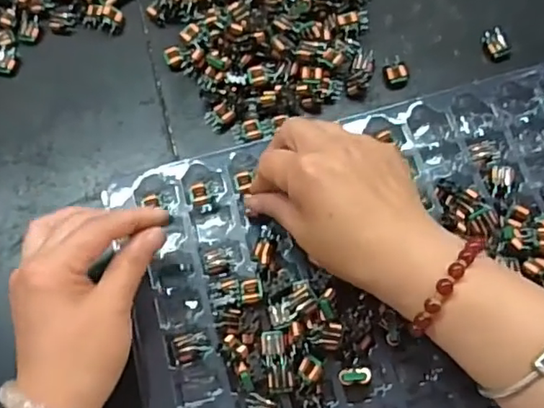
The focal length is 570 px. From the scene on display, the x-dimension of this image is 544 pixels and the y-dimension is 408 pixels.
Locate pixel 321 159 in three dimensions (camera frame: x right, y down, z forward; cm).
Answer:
(2.6, -2.2, 29.6)

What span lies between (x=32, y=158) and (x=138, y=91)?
3.43 inches

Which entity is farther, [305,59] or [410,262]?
[305,59]

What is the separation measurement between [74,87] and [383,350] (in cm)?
28.6

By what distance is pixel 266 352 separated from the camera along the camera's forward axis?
0.32 meters

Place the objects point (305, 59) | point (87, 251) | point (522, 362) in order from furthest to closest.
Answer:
point (305, 59) → point (87, 251) → point (522, 362)

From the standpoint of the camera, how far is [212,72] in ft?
1.36

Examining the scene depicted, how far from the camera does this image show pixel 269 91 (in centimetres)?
40.1

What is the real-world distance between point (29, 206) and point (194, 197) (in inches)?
4.48

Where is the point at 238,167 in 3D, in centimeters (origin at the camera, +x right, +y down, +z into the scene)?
(-2.2, -2.4, 38.2)

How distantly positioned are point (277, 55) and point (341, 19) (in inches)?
2.25

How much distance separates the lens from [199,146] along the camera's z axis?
1.315 ft

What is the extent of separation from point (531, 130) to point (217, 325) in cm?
24.3

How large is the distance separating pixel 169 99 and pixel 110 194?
0.08m

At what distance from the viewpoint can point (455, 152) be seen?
0.38 meters

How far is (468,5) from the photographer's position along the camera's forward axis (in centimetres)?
43.4

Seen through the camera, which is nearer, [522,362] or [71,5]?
[522,362]

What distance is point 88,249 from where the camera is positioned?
0.971ft

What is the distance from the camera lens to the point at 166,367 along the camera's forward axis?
329 mm

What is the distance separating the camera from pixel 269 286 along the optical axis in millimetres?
332

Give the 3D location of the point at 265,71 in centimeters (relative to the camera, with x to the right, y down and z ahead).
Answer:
(-0.4, -9.2, 40.3)

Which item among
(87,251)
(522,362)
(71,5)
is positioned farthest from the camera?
(71,5)

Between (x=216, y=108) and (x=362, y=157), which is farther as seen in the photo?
(x=216, y=108)
